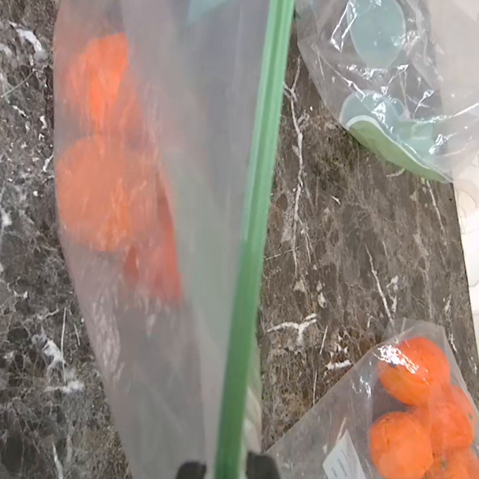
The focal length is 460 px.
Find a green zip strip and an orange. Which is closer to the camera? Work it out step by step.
Green zip strip: pixel (243, 348), depth ≈ 8.1 cm
Orange: pixel (398, 436), depth ≈ 48.7 cm
Compare the depths: 8.1 < 48.7
Closer to the camera: green zip strip
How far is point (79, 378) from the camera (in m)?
0.343
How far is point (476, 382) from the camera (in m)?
0.674
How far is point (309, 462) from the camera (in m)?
0.456
